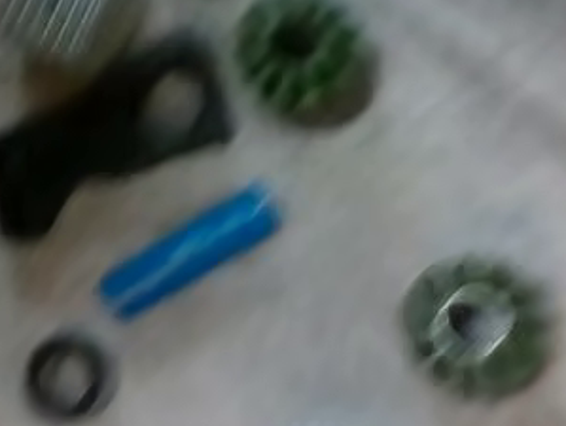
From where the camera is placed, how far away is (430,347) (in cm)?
33.5

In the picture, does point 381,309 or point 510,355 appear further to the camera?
point 381,309

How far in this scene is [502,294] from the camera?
33.4 cm

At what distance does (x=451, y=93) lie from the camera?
38.9 cm

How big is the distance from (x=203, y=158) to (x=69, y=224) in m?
0.06

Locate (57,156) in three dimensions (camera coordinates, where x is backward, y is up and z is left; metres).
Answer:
(-0.401, 0.020, 0.079)

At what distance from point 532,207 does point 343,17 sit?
0.09m

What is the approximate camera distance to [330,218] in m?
0.39

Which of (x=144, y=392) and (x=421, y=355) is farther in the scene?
(x=144, y=392)

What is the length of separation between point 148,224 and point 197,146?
0.109ft

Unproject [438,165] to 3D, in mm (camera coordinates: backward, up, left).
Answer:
(-385, 16, -51)

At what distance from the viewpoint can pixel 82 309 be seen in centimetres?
40.1

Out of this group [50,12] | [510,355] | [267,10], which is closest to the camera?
[510,355]

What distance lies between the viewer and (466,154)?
384 millimetres

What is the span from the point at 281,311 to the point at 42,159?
0.328 ft

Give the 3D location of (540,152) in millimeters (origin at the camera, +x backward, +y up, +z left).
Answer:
(-379, 19, -82)

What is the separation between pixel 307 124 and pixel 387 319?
7.1 centimetres

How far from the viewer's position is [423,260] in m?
0.38

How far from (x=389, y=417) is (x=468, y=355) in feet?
0.16

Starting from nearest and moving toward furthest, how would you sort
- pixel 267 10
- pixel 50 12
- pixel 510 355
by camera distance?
1. pixel 510 355
2. pixel 267 10
3. pixel 50 12

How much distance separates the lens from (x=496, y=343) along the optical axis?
33.2cm

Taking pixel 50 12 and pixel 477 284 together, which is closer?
pixel 477 284

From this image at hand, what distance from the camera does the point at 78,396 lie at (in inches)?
15.42
